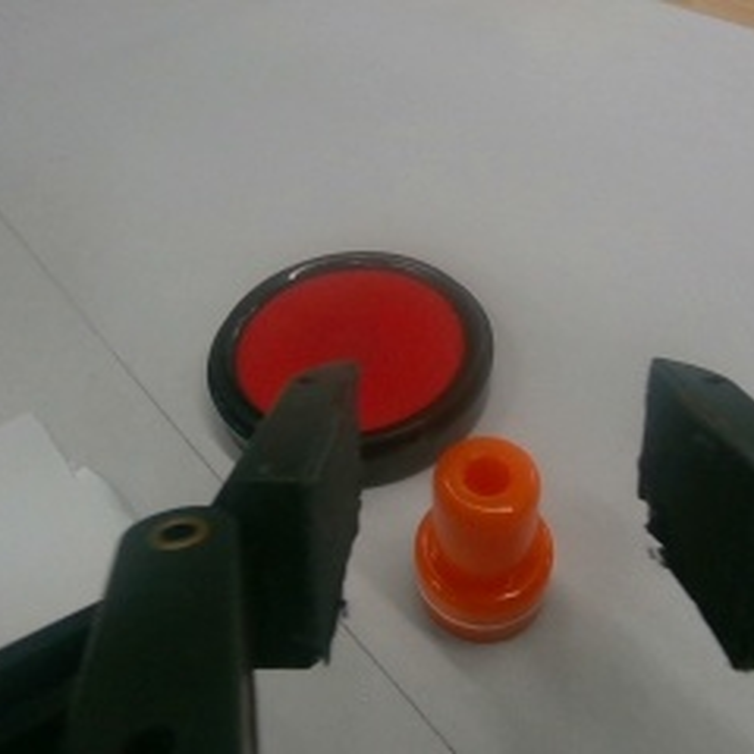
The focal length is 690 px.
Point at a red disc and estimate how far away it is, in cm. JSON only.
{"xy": [366, 318], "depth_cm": 17.3}
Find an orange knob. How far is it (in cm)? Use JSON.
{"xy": [482, 538], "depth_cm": 11.2}
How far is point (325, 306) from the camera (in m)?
0.176
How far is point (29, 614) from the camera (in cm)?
13.7
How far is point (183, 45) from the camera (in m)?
0.313
